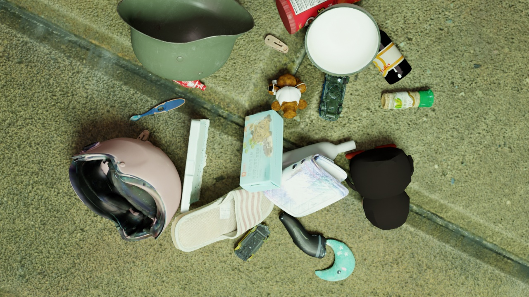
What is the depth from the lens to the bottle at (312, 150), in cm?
87.7
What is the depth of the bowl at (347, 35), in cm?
80.4
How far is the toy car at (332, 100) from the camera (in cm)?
86.6
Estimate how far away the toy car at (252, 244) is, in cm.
91.0
